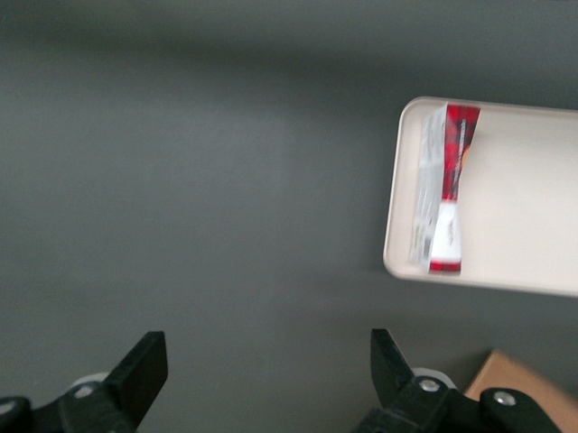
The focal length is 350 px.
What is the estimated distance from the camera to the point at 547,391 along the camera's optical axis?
50.7 centimetres

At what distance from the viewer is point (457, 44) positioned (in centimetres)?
51.4

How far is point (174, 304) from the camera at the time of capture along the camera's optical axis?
1.818 feet

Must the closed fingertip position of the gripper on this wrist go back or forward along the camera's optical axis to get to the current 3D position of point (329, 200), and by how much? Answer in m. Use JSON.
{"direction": "forward", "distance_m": 0.373}

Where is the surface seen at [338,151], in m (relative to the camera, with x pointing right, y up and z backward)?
(0.071, 0.106, -0.531)

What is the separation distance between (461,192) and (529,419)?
491mm

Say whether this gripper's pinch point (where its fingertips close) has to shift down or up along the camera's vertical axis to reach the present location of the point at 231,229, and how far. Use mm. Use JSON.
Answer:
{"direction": "up", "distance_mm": 39}

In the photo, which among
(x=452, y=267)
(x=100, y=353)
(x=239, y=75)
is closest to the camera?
(x=452, y=267)

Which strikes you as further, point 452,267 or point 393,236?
point 393,236

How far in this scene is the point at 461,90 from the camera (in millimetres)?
519

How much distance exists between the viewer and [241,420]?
56.2cm

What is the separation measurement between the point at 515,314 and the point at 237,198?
463 mm

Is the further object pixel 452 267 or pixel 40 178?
pixel 40 178

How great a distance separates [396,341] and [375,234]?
0.170 metres

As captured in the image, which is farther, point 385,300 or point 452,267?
point 385,300

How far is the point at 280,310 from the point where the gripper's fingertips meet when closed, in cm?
39.5

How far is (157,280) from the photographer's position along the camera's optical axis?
21.76 inches

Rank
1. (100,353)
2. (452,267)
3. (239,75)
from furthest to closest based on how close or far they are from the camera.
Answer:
(100,353) > (239,75) > (452,267)

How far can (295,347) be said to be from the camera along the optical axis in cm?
55.1

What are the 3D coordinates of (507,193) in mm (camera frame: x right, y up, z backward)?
(325, 42, -525)

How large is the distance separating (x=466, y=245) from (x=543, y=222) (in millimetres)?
120

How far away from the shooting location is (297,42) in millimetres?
522

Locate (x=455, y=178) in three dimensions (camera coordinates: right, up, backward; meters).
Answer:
(0.220, 0.058, -0.468)

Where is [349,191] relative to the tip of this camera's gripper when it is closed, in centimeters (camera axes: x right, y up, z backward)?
(10.1, 9.7, -37.1)

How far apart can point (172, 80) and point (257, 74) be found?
0.130m

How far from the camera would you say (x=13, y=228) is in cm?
55.6

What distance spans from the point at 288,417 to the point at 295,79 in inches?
20.83
